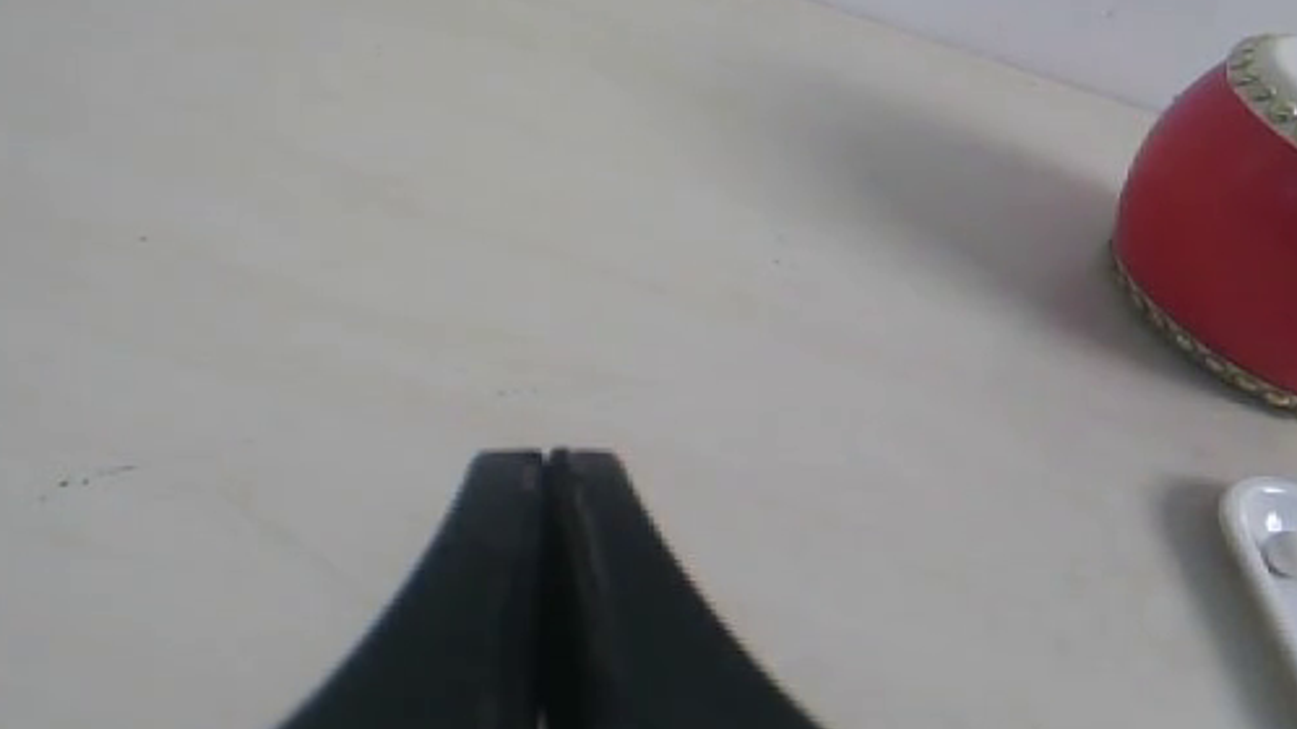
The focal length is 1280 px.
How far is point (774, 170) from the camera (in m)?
0.525
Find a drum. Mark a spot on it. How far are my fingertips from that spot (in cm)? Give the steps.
Where the fingertips would meet: pixel (563, 545), depth ≈ 12.0 cm
Drum: pixel (1246, 246), depth ≈ 46.3 cm
Ahead = object depth - fingertip depth = 46.3 - 12.0 = 34.3 cm
Right of the fingertips ≈ 24.9 cm
Down from the fingertips ≈ -1.7 cm
Straight-line distance = √(ahead² + right² + down²) = √(34.3² + 24.9² + (-1.7)²) = 42.4 cm
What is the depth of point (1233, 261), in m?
0.468
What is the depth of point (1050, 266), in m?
0.524
